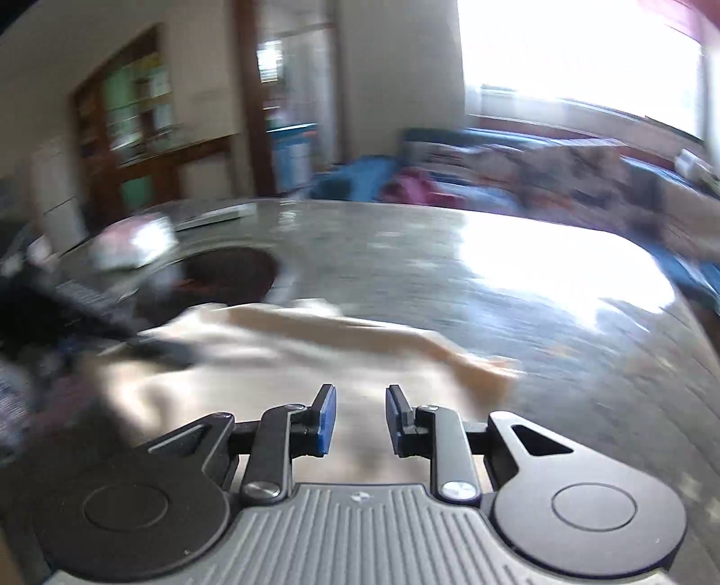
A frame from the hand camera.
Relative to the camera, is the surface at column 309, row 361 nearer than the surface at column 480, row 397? No.
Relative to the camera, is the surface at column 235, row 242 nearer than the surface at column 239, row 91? Yes.
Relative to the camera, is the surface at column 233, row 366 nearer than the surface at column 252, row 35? Yes.
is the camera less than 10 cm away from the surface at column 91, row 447 No.
